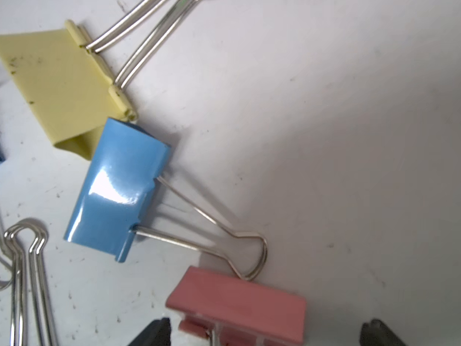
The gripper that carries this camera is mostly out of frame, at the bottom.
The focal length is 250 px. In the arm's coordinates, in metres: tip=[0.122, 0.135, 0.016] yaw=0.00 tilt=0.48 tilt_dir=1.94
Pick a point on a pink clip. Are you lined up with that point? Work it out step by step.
Pink clip: at (238, 308)
Going straight down, the gripper lands at: (265, 331)
Gap right in the image ~ -0.010 m
Gap up in the image ~ 0.009 m
Image right, in the arm's axes = (cos(yaw), sin(yaw)) = (cos(0.00), sin(0.00)) = (1.000, 0.000)
Image up, in the arm's axes = (-sin(yaw), cos(yaw)) = (0.000, 1.000)
Move = gap right * image right + gap up * image up = -0.010 * (1.000, 0.000) + 0.009 * (0.000, 1.000) = (-0.010, 0.009) m
New position = tip + move = (0.122, 0.135) + (-0.010, 0.009) = (0.112, 0.144) m
Length of the move = sqrt((-0.010)**2 + 0.009**2) = 0.013 m
Lined up (within 0.02 m)? 0.013 < 0.02, so yes
